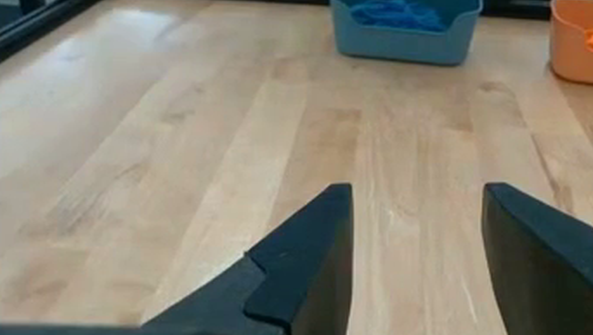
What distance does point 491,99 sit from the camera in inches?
19.36

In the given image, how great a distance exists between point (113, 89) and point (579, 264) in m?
0.493

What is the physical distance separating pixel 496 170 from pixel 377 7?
267 millimetres

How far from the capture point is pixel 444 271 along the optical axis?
1.034ft

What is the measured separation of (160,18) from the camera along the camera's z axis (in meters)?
0.671

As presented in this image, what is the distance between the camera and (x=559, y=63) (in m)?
0.520

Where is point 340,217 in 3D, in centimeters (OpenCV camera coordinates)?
(0.7, 0.8, 8.9)

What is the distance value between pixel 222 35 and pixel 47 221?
12.89 inches

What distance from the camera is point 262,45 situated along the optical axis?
604 mm

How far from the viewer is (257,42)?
0.608 m

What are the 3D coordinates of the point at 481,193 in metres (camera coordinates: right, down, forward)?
(0.127, 0.018, 0.376)

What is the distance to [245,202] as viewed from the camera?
37.3cm

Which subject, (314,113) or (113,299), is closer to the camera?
(113,299)

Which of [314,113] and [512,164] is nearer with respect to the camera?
[512,164]

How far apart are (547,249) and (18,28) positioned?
0.639 metres

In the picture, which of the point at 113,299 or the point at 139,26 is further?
the point at 139,26

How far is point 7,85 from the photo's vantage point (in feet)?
1.711

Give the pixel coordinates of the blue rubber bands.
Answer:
(397, 13)
